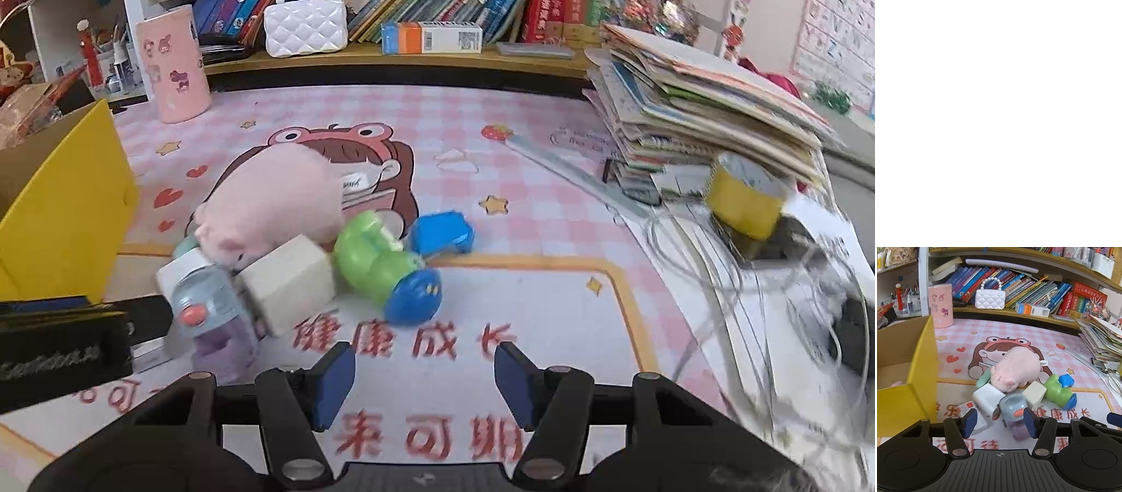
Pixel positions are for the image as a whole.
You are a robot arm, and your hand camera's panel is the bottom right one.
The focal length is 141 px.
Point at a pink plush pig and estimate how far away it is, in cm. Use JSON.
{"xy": [1016, 367], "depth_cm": 26.2}
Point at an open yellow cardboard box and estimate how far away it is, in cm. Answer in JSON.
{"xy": [888, 403], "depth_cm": 12.7}
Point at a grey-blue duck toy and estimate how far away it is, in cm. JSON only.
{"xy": [1012, 403], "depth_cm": 20.3}
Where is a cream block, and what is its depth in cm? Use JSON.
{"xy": [1035, 395], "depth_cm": 24.5}
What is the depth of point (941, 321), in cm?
46.7
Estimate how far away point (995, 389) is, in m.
0.261
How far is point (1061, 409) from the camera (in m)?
0.275
